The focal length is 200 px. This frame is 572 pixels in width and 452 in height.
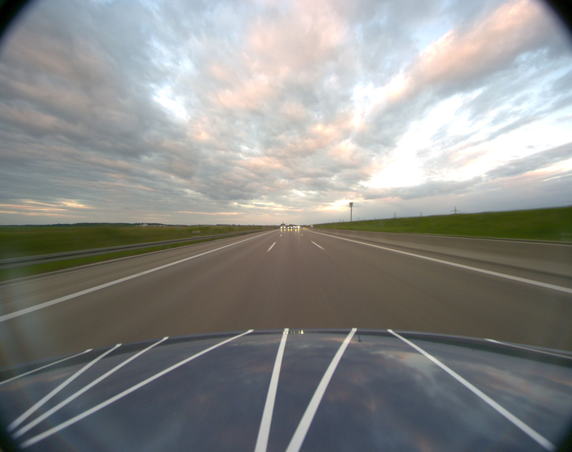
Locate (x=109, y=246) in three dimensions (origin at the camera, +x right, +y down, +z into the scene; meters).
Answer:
(-11.13, 1.12, 12.56)

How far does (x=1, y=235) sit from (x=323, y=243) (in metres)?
17.7

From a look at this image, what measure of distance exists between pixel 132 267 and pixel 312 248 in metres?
10.2

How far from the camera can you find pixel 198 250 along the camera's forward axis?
14824 mm

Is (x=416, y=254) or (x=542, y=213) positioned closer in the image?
(x=416, y=254)

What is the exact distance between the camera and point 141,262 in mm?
10228

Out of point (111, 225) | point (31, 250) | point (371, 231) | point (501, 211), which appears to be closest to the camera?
point (31, 250)

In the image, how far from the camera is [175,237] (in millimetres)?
20433

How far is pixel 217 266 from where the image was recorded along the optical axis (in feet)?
28.6

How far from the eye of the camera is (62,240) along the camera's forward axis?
1064 cm

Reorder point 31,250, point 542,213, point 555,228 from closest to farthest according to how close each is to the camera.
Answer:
point 31,250
point 555,228
point 542,213

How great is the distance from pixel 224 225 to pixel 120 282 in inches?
1367

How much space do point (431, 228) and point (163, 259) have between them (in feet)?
153

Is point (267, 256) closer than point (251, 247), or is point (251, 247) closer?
point (267, 256)

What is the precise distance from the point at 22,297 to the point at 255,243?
14926 mm

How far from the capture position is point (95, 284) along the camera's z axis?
6.38m

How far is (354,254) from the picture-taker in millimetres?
10759

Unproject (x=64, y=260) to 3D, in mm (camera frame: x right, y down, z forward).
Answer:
(-8520, 1242, 7681)

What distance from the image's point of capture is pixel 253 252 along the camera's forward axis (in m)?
13.0

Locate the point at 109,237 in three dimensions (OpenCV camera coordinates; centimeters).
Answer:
(-1187, 64, 1345)

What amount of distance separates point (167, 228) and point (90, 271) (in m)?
13.1

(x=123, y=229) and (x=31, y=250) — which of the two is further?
(x=123, y=229)

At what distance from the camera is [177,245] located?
1705 cm
